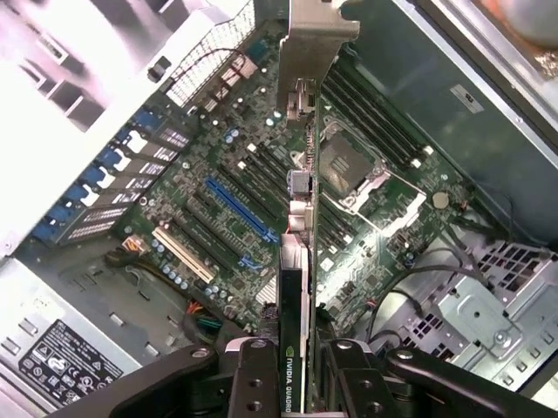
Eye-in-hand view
viewer distance to the motherboard at (218, 174) (centimeters):
39.3
viewer distance to the point at (389, 104) (centimeters):
39.3
viewer distance to the point at (526, 382) (centimeters):
33.6
viewer distance to the point at (485, 300) (centimeters):
32.7
viewer distance to the point at (79, 31) (centimeters):
39.3
viewer distance to the point at (452, 80) (centimeters):
27.7
the point at (489, 265) depth (centimeters):
39.5
